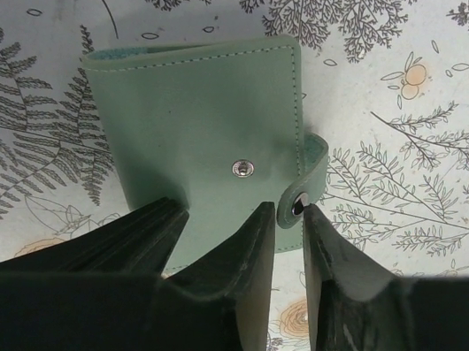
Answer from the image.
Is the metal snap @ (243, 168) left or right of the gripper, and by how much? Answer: Left 1.8 cm.
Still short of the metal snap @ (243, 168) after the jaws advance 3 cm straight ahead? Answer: No.
